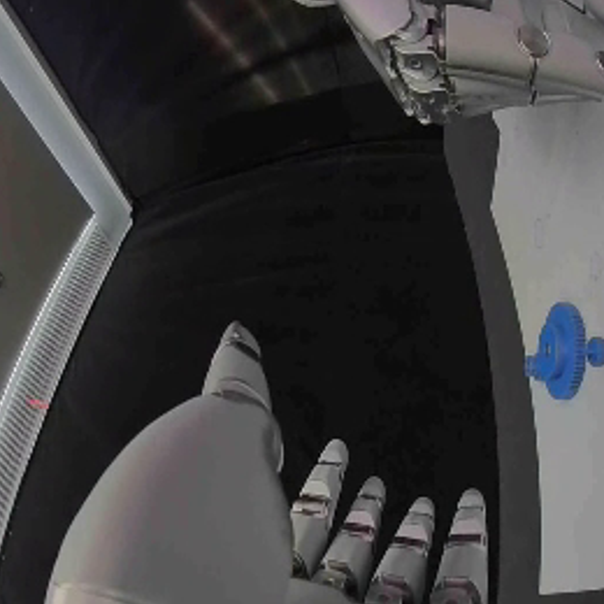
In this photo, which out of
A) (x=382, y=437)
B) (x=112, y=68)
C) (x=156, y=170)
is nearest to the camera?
(x=382, y=437)

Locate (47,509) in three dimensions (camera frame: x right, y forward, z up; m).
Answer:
(-0.847, 0.702, -0.524)

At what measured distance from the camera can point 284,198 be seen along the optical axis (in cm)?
127.1

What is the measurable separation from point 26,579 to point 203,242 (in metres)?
1.238

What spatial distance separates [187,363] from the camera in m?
0.908

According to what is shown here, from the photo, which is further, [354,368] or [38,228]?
[38,228]

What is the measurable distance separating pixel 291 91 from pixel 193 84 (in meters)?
0.459

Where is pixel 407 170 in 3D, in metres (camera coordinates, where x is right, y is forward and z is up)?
(0.417, 1.193, 0.420)

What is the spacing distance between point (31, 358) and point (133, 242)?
70.3 cm

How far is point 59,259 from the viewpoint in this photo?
1.194 meters

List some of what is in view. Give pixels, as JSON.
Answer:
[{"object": "gear", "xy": [565, 351]}]

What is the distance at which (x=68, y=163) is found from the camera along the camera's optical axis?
4.284 ft

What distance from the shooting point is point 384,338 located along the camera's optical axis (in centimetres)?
78.0

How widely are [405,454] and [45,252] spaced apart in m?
1.550

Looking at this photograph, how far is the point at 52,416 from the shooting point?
0.923 m

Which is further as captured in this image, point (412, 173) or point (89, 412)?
point (412, 173)

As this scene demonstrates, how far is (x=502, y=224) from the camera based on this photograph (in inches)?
14.78

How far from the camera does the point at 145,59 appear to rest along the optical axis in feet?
4.151
